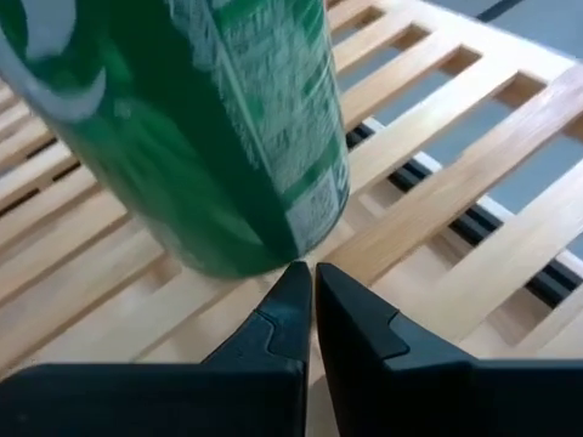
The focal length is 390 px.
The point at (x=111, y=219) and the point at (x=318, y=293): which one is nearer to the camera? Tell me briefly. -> The closer one is the point at (x=318, y=293).
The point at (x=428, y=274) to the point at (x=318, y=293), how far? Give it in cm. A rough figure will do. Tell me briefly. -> About 21 cm.
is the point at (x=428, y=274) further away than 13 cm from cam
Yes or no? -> yes
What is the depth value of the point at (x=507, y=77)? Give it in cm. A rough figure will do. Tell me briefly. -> Estimated at 15 cm.
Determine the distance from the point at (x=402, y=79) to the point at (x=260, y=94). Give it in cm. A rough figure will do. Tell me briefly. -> They're about 10 cm apart.
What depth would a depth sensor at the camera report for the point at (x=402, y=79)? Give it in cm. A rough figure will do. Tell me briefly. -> Somewhere near 16 cm.
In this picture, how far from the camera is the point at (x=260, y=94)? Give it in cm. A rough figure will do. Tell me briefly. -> It's 8 cm away.
